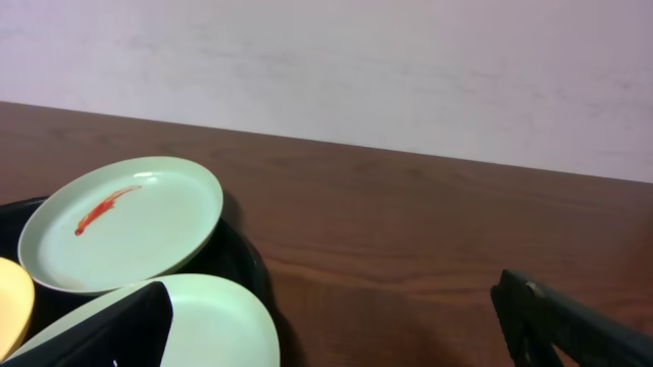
claw tip to the round tray at (228, 259) distance	0.247m
end effector to the plate at (120, 227) axial	0.216m
